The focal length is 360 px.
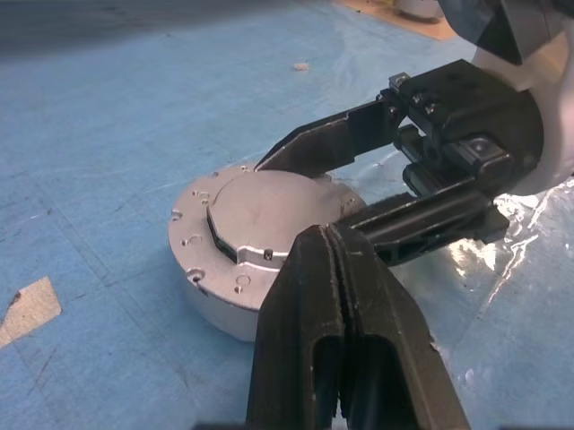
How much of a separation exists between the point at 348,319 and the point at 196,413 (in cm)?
9.7

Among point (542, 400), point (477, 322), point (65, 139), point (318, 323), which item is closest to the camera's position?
point (318, 323)

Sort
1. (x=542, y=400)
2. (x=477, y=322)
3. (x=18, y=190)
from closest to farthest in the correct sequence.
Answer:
(x=542, y=400)
(x=477, y=322)
(x=18, y=190)

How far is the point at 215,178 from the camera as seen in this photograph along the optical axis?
0.169m

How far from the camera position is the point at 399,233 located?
116 mm

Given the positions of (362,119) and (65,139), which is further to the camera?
(65,139)

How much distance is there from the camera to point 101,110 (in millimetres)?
282

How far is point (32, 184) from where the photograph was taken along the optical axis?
211 mm

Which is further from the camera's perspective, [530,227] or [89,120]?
[89,120]

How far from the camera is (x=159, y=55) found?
1.227ft

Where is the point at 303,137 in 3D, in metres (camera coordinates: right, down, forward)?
(0.007, -0.036, 0.163)

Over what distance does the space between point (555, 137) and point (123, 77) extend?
33.7cm

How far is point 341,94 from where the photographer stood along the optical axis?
1.128ft

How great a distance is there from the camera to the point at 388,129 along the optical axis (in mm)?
170

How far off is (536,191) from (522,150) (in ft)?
0.095

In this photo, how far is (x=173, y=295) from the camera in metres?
0.166

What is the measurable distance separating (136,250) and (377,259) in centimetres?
14.3

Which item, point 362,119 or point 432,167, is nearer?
point 432,167

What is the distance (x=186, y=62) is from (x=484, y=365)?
36.5 cm

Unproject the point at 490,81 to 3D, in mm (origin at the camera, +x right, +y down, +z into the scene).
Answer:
(77, -51, 132)

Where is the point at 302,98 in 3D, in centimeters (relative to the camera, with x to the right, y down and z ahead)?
(1.4, -11.1, 33.1)

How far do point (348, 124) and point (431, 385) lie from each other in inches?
5.12

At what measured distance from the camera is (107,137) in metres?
0.254
